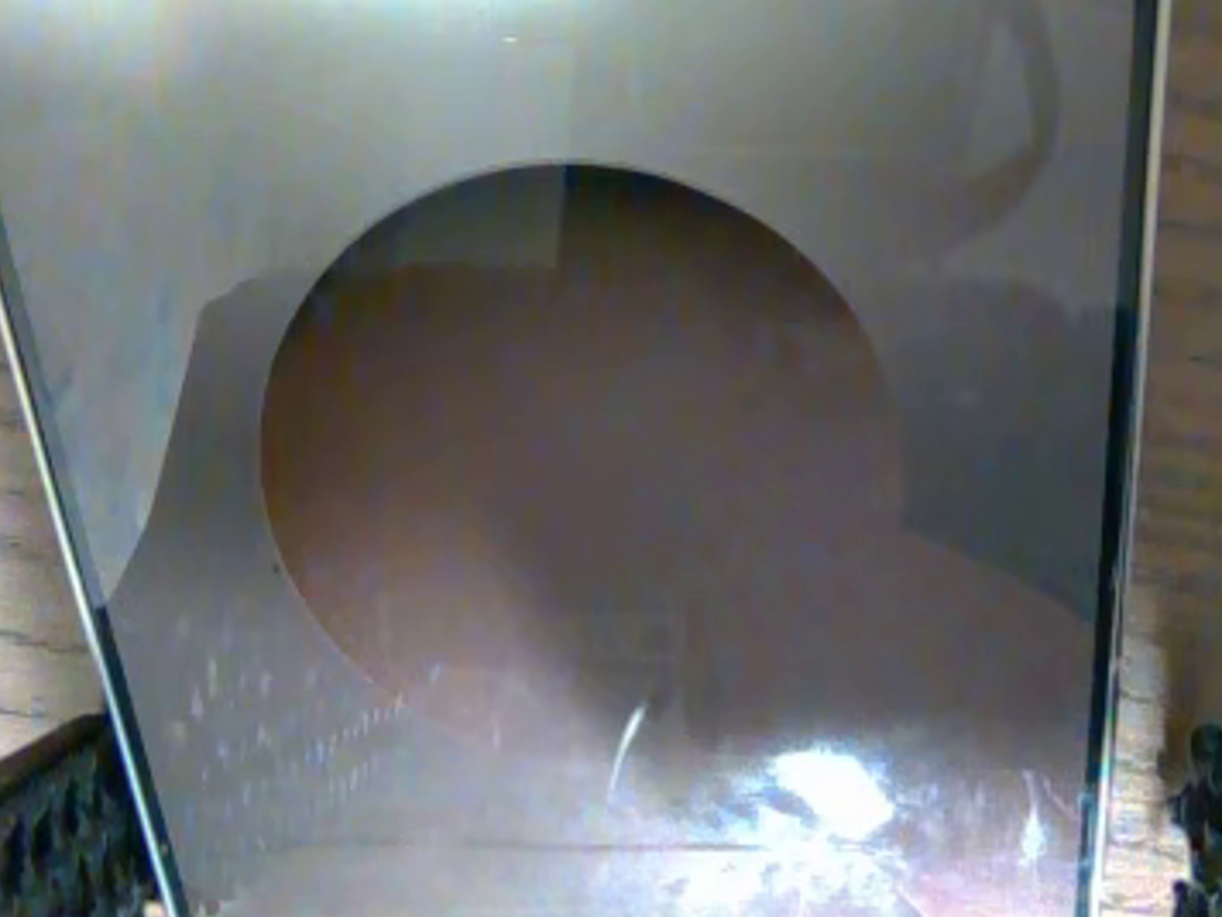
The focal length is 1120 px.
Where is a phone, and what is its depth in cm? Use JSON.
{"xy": [547, 111], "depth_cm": 6.9}
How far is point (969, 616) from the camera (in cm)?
8.2
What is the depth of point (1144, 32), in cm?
6.8
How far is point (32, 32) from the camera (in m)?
0.068
